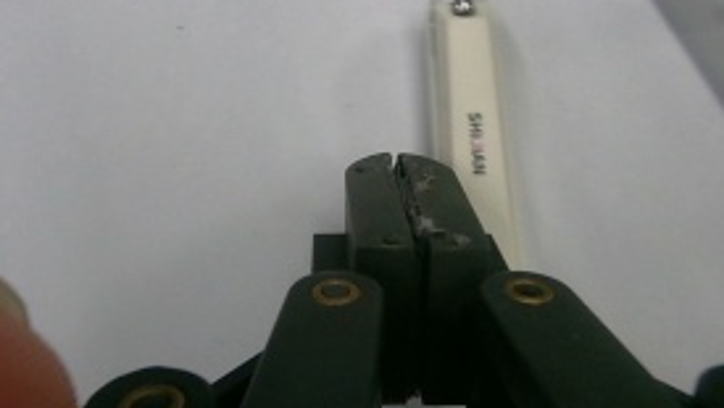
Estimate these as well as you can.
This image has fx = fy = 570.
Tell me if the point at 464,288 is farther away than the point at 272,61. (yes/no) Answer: No.
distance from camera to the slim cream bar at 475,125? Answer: Approx. 11.2 centimeters.
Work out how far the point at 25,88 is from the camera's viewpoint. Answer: Approx. 12.7 centimeters.
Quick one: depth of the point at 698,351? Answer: Approx. 10.2 centimeters.
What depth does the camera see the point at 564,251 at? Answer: Approx. 10.9 centimeters.
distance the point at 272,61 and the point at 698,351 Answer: Approx. 10.1 centimeters.
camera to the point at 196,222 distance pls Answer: Approx. 11.5 centimeters.
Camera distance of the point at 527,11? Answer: Approx. 12.6 centimeters.
